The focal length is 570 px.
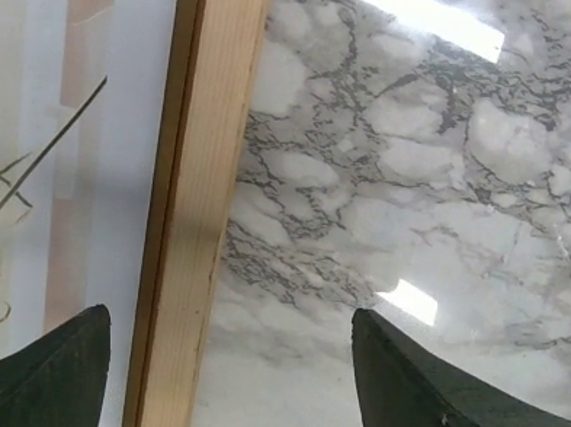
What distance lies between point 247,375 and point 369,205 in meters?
0.08

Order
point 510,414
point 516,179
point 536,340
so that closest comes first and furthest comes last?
1. point 510,414
2. point 516,179
3. point 536,340

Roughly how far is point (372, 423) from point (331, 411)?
10.5 cm

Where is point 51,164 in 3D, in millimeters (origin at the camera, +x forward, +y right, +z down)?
(161, -67, -14)

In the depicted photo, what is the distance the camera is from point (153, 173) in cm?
17.1

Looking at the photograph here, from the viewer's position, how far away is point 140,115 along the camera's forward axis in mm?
164

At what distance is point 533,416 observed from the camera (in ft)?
0.27

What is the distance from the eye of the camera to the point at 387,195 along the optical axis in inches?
7.82

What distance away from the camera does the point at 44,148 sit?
16.0 centimetres

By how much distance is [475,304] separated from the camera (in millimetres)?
225

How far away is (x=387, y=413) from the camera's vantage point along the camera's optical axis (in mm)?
110

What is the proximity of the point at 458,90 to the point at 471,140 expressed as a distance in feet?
0.06

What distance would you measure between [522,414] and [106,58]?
133 mm

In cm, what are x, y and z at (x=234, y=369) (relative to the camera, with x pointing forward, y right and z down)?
(20.5, -1.9, 5.7)

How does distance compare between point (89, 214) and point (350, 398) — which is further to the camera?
point (350, 398)

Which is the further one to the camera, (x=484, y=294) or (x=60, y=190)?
(x=484, y=294)

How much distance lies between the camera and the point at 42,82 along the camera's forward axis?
0.506 ft

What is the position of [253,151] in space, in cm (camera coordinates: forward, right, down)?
(18.0, -1.0, -1.9)

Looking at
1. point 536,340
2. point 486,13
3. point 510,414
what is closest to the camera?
point 510,414

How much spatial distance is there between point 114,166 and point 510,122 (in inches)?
5.28

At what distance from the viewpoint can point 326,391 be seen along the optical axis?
219 mm

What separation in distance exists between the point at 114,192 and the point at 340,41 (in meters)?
0.08

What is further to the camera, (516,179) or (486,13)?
(516,179)
